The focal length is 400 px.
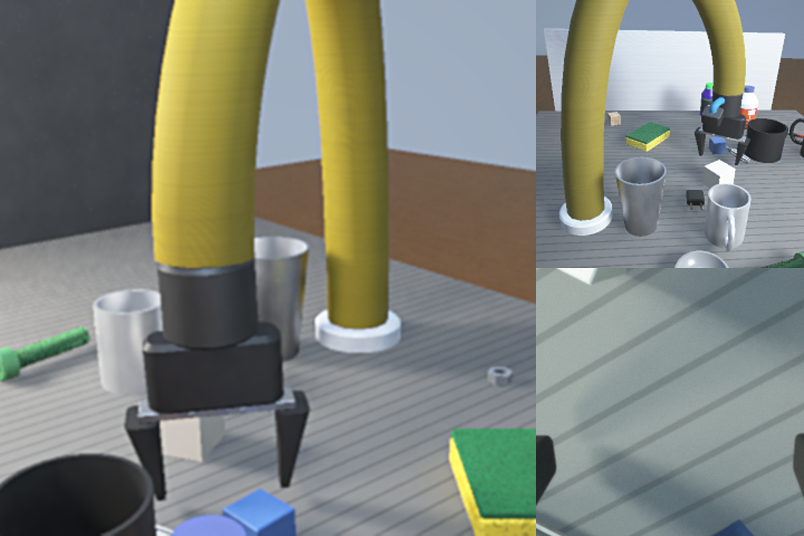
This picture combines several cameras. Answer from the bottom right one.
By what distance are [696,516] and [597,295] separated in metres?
0.089

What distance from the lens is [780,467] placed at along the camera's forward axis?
0.483 ft

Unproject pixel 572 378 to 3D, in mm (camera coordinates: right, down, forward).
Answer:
(-33, -8, 140)

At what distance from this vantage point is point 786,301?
0.415 ft

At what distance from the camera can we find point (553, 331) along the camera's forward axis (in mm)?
135

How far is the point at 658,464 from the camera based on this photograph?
15.0 centimetres

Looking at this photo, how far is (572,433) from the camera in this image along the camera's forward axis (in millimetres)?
147

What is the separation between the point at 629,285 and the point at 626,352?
0.070 feet

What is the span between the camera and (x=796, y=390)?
137mm

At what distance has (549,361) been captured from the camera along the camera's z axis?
0.138 m

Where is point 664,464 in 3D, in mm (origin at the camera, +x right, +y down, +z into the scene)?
(-2, 23, 149)

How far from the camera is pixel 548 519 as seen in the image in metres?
0.160

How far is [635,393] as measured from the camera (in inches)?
5.53

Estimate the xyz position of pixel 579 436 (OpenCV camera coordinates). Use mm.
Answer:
(-32, 12, 147)
